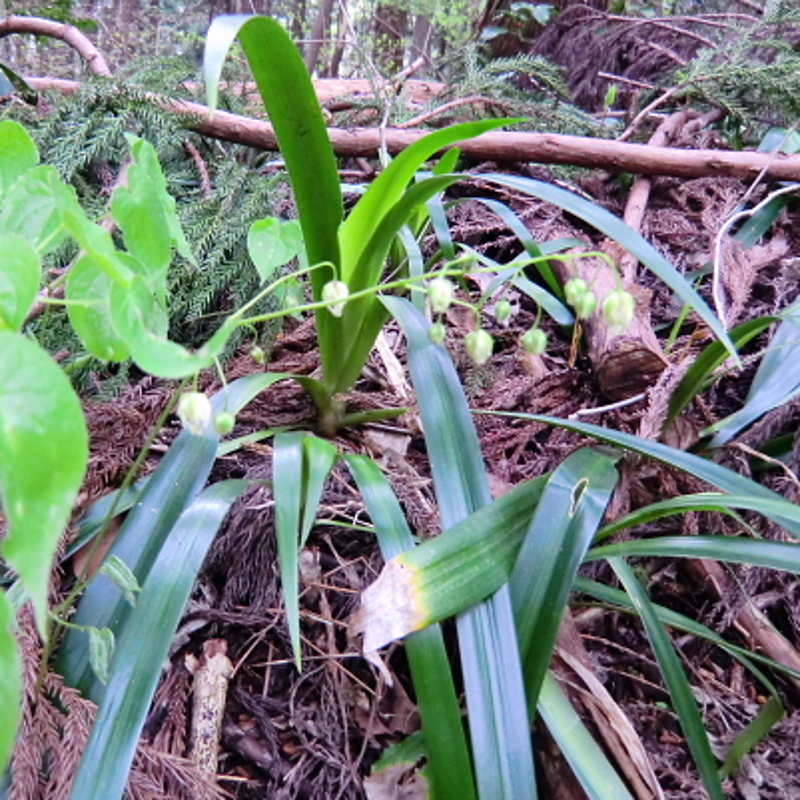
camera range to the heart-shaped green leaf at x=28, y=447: 18.5 cm
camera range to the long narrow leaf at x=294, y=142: 42.8 cm
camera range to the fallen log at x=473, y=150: 66.8 cm
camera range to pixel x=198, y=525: 36.2 cm
